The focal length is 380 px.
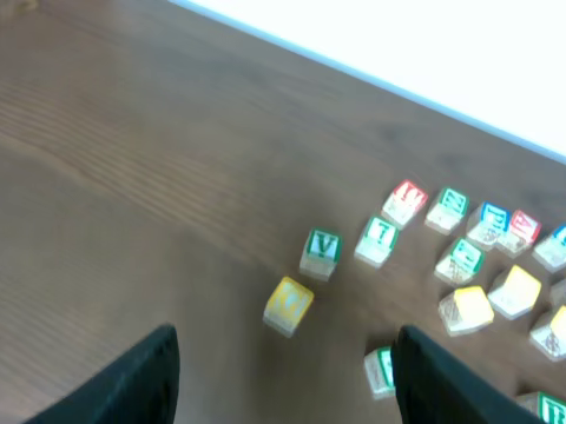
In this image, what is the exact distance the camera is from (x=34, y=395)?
0.901 feet

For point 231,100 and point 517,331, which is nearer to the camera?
point 517,331

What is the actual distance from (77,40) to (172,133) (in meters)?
0.208

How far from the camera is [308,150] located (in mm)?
453

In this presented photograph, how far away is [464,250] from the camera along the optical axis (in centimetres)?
37.1

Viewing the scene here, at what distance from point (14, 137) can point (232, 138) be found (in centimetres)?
22.7

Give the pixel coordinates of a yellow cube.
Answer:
(289, 303)

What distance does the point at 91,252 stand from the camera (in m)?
0.341

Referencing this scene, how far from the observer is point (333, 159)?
451 mm

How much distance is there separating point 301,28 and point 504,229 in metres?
0.376

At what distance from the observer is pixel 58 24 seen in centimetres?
50.9

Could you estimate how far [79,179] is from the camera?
1.249ft

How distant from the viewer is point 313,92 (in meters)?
0.514

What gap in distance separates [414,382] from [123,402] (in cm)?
5.7

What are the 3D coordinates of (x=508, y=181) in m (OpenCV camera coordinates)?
(0.284, -0.038, 0.478)

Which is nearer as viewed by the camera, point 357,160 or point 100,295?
point 100,295

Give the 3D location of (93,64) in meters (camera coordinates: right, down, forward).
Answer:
(-0.237, -0.186, 0.477)
